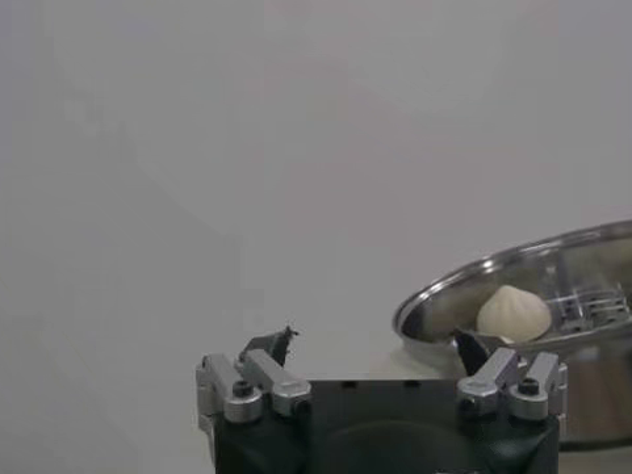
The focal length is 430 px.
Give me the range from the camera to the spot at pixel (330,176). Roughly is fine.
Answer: 65 cm
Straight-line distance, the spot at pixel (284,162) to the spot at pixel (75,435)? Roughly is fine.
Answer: 49 cm
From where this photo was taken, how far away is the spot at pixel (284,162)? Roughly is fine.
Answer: 64 cm
